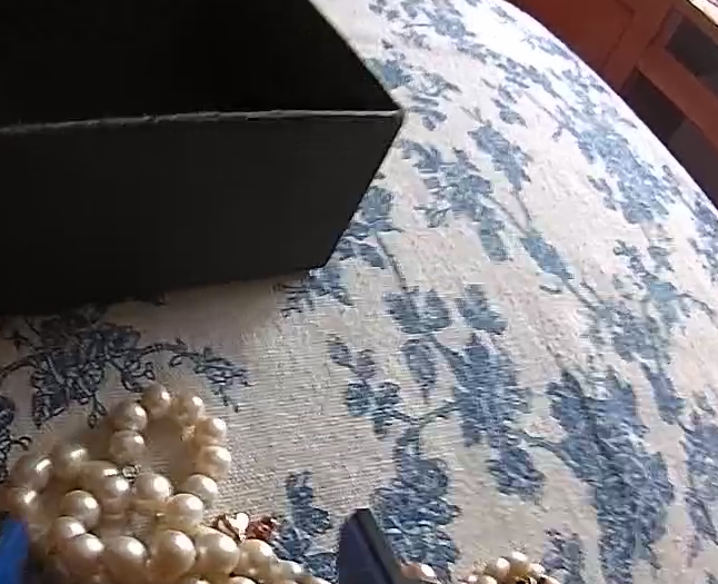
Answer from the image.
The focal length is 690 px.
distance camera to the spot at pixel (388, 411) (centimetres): 17.4
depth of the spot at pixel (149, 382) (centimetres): 15.1
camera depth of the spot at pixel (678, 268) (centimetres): 29.4
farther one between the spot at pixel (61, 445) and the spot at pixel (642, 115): spot at pixel (642, 115)
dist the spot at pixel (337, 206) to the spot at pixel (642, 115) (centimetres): 140.6
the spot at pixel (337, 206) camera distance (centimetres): 17.1
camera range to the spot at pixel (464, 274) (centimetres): 22.2
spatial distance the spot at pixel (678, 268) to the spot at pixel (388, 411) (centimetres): 19.2
